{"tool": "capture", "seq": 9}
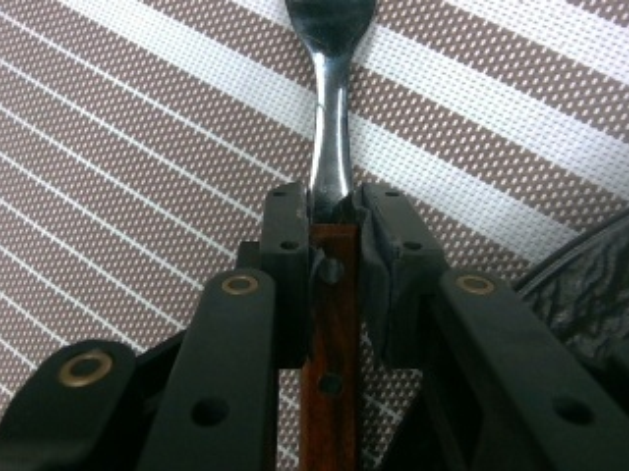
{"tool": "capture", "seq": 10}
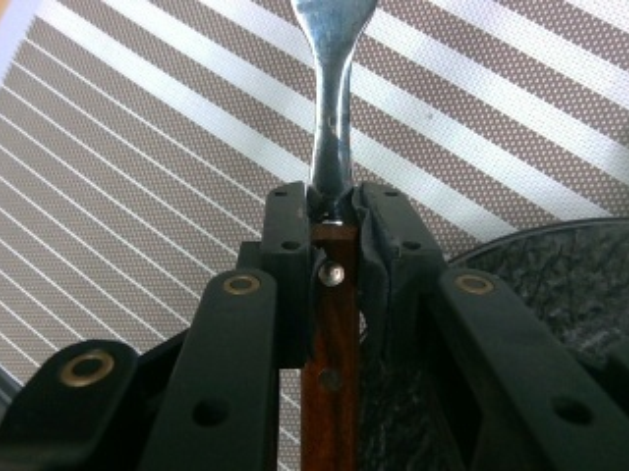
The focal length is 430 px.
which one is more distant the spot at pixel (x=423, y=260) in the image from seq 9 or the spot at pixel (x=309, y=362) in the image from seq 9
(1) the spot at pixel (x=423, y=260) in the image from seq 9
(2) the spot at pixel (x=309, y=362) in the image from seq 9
2
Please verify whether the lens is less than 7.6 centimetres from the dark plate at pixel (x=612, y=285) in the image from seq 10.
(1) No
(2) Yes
1
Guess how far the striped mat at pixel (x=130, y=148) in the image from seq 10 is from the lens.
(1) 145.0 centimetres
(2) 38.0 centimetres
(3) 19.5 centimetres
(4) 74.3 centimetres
3
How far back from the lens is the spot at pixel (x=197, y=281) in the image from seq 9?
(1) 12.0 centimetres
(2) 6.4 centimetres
1
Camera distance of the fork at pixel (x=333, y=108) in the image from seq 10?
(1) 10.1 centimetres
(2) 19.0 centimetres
1
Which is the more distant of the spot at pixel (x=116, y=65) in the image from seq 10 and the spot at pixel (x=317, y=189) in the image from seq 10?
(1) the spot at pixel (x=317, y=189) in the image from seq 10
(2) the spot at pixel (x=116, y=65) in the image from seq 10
2
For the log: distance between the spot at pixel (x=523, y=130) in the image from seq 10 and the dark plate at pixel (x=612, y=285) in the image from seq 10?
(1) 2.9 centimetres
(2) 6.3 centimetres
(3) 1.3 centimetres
2
